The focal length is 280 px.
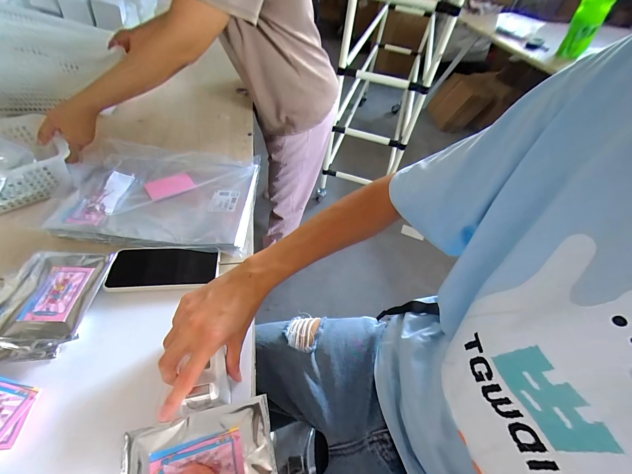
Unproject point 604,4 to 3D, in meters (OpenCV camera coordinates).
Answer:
(1.585, -1.281, 1.527)

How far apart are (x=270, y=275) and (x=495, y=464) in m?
0.295

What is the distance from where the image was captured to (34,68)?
0.641 m

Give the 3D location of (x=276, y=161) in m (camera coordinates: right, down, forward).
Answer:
(-0.139, -0.262, 0.967)

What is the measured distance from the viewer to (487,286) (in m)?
0.274

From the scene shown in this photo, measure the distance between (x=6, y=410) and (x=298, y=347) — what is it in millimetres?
359

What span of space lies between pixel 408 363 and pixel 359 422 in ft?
0.357

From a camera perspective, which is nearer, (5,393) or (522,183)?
(522,183)

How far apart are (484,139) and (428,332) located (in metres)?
0.278

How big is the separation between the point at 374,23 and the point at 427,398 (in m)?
1.900

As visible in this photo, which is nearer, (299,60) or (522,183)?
(522,183)

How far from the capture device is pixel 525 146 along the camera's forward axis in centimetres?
23.7

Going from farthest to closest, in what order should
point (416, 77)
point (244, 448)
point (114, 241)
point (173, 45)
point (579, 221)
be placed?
point (416, 77) → point (173, 45) → point (114, 241) → point (244, 448) → point (579, 221)

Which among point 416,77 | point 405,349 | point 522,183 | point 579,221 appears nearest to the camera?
point 579,221

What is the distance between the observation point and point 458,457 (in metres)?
0.318

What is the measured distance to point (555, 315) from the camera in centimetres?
20.3

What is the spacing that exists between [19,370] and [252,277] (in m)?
0.310

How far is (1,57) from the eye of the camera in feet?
2.040

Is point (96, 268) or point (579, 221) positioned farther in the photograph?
point (96, 268)

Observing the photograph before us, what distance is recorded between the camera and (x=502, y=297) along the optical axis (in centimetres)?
25.4

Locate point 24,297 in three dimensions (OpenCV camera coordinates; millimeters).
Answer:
(-408, 84, 386)

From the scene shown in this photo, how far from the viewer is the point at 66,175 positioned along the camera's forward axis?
53.0 cm

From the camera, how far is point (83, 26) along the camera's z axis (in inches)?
33.76
